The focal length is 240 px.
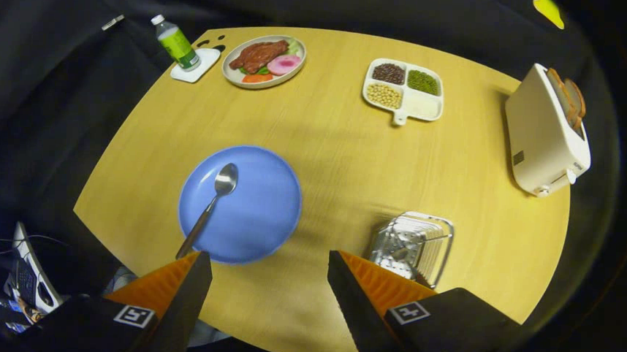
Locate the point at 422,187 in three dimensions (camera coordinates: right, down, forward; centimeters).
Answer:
(17.2, 2.2, 35.1)

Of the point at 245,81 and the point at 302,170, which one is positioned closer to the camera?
the point at 302,170

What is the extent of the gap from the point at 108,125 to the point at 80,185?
34.0 cm

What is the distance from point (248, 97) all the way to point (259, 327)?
19.14 inches

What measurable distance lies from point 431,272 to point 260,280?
0.249 metres

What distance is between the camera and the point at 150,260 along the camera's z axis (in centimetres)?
32.5

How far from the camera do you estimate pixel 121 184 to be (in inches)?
15.61

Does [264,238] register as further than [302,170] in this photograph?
No

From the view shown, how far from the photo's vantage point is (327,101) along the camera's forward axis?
1.437 ft

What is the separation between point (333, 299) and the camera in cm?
29.1

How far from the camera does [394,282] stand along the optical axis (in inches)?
4.16

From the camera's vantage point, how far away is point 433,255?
30.4 centimetres

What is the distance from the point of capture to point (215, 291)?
0.992 feet

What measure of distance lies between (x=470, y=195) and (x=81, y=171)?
1.277m

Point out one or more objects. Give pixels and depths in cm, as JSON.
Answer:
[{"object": "spoon", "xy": [210, 206], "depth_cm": 34.6}, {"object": "blue plate", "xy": [265, 215], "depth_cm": 34.6}, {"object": "holder", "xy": [413, 246], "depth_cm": 30.0}]

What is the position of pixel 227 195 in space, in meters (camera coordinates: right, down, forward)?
(-0.136, 0.037, 0.365)

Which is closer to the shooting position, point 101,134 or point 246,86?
point 246,86

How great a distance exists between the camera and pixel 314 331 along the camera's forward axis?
0.885ft
